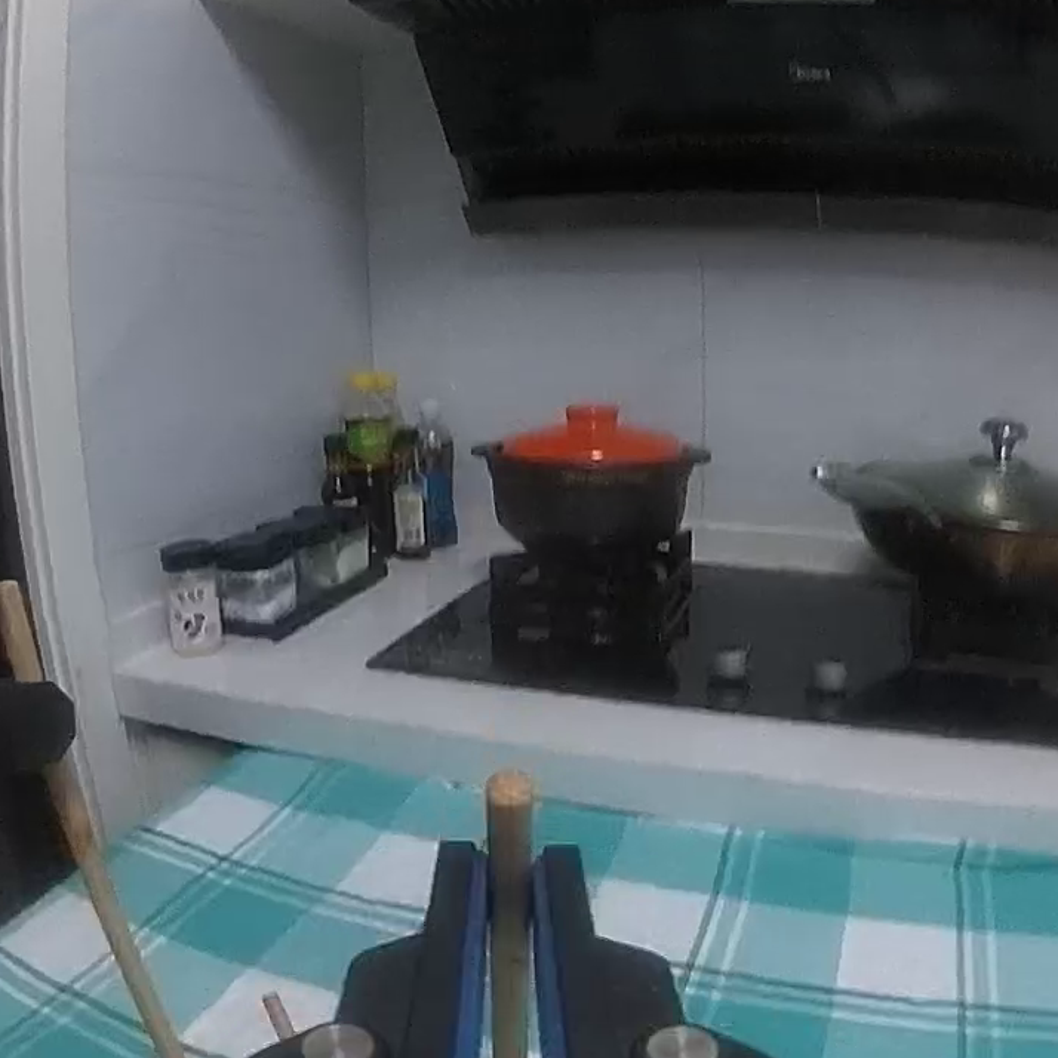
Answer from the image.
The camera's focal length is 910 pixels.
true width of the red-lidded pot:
20.3 cm.
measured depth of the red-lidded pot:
86.3 cm.
